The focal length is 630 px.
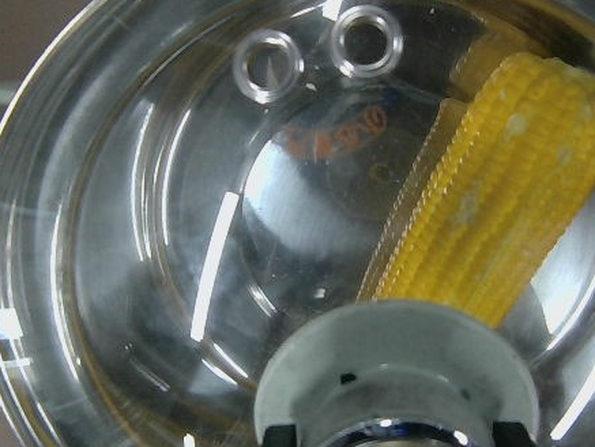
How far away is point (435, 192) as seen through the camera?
22.8 cm

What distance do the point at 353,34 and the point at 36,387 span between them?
6.52 inches

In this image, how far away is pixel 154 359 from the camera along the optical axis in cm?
26.0

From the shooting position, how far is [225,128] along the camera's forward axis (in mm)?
265

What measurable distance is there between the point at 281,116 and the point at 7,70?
0.452 feet

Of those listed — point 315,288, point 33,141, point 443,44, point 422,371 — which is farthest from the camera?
point 315,288

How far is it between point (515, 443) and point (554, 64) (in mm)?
127

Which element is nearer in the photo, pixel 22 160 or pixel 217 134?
pixel 22 160

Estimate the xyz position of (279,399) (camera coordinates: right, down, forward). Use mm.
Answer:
(-4, 44, 159)

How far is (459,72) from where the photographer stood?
0.816ft

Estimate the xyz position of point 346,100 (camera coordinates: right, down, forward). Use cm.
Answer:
(2.1, -5.2, 26.7)

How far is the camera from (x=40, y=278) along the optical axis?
0.669ft

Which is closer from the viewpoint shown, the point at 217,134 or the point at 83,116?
the point at 83,116

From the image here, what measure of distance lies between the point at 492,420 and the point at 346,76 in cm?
15.5

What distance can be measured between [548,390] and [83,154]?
20.8cm

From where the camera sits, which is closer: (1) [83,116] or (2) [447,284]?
(1) [83,116]

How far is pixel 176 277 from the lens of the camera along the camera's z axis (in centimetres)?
27.5

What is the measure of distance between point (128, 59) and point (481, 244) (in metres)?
0.129

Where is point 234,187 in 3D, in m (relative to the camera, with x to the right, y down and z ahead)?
(-0.027, -0.016, 0.280)

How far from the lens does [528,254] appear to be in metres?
0.220

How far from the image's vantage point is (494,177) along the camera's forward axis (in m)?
0.210

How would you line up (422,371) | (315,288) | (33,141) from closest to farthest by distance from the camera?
(422,371)
(33,141)
(315,288)

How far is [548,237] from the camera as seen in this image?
0.218m
